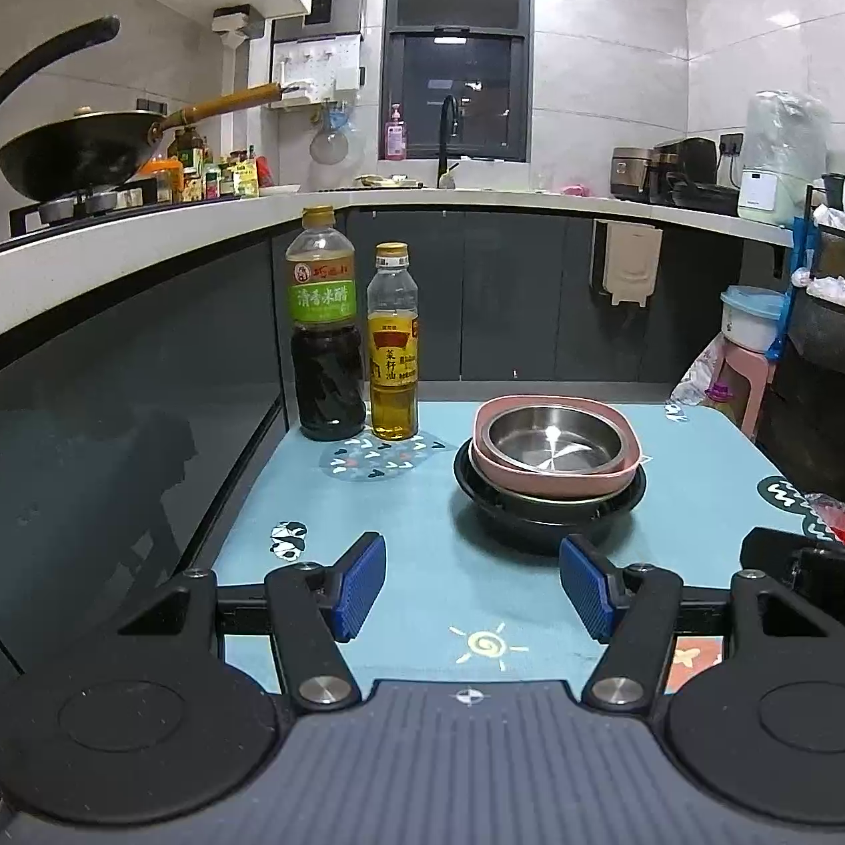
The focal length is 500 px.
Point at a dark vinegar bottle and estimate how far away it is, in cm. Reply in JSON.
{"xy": [327, 328], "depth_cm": 47.5}
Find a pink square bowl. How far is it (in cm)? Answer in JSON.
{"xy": [559, 478], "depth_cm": 34.3}
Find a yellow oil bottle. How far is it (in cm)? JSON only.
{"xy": [393, 344], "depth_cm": 48.7}
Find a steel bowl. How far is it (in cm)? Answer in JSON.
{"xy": [552, 440], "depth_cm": 43.9}
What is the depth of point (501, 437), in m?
0.42
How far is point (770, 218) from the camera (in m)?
1.01
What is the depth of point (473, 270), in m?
1.52
